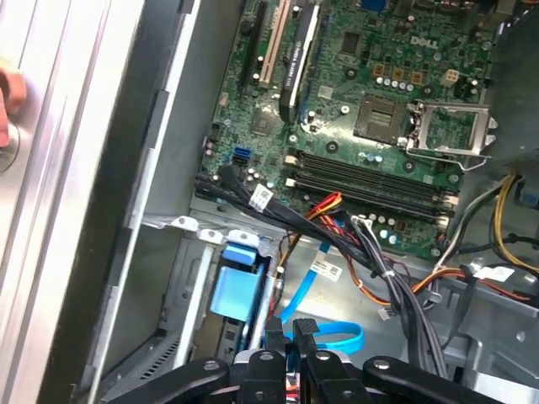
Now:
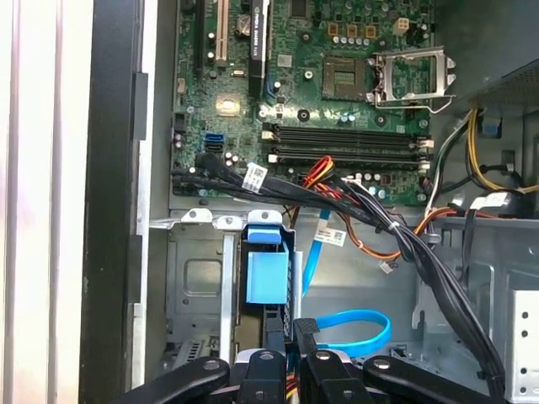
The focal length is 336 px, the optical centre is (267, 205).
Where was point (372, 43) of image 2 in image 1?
[417, 89]
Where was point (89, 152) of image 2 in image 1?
[105, 150]
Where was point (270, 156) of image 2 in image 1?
[288, 180]
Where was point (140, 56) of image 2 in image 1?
[166, 77]
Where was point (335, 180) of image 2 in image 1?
[343, 216]
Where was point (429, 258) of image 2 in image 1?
[414, 315]
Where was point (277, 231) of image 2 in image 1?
[252, 254]
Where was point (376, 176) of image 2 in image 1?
[391, 221]
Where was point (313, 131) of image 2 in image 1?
[338, 164]
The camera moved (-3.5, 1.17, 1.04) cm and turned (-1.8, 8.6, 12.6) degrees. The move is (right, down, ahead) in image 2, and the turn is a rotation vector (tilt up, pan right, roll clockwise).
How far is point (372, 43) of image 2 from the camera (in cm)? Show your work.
Same point in image 1: (417, 89)
Lens distortion: small
With the camera's turn undone = (417, 89) rotated by (1.8, -8.6, -12.6) degrees = (333, 59)
Shift in x = 333 - 372 = -39 px
Pixels from centre = 333 - 267 = 66 px
Depth = (focal length * move right - pixels from centre * move ahead) / shift = (336 * (-3.5) - 66 * 1.04) / (-39) = (-1176 - 68.64) / (-39) = -1244.64 / (-39) = 31.9 cm
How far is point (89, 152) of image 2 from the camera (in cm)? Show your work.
Same point in image 1: (105, 150)
Lens distortion: small
With the camera's turn undone = (105, 150) rotated by (1.8, -8.6, -12.6) degrees = (26, 180)
Shift in x = 26 - 89 = -63 px
Pixels from centre = 26 - 267 = -241 px
Depth = (focal length * move right - pixels from centre * move ahead) / shift = (336 * (-3.5) - (-241) * 1.04) / (-63) = (-1176 - (-250.64)) / (-63) = -925.36 / (-63) = 14.7 cm
